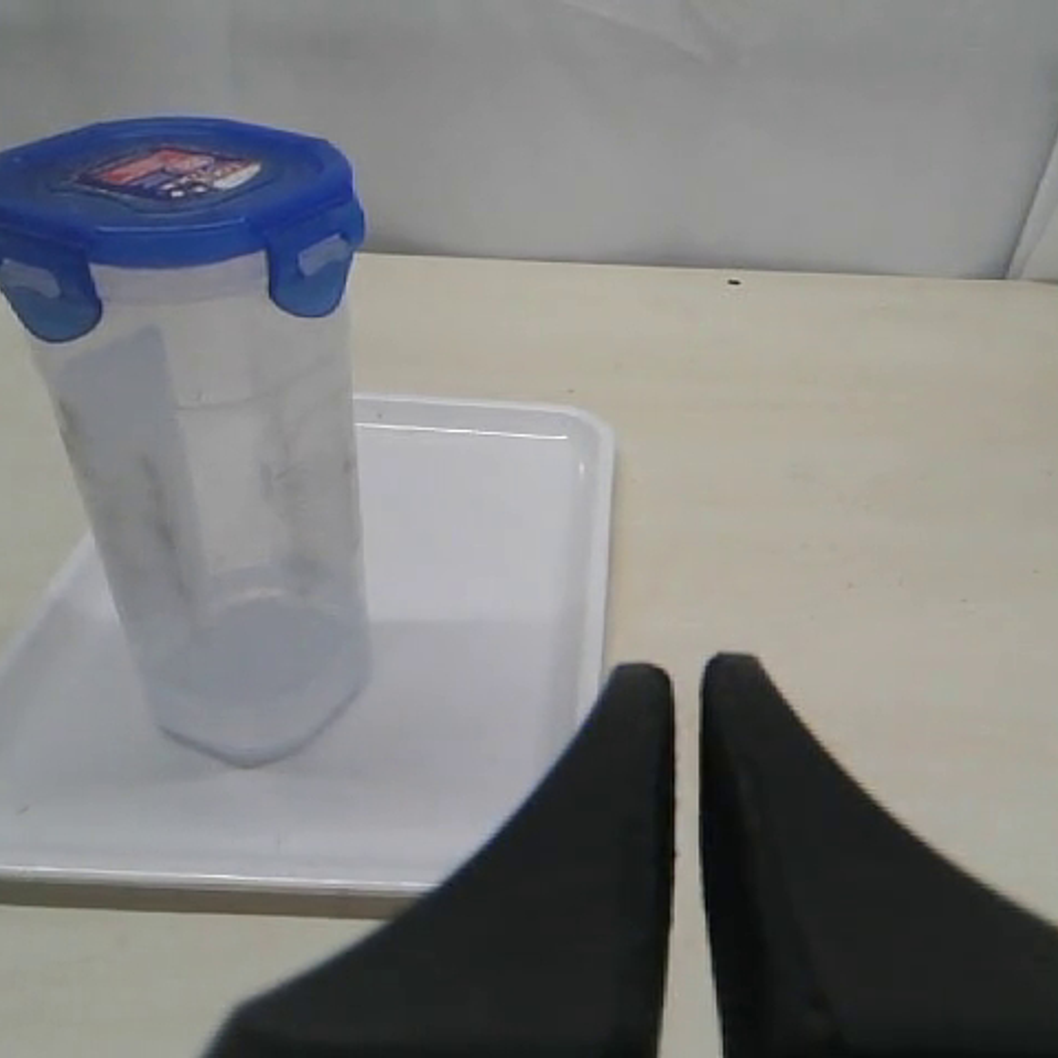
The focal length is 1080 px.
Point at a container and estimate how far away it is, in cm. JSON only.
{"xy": [168, 254], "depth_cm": 22.7}
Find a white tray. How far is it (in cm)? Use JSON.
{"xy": [486, 497], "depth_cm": 48.0}
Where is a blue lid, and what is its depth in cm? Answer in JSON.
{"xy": [148, 192], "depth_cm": 24.1}
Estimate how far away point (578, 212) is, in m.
0.66
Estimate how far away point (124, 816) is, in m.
0.33
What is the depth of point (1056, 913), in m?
0.32
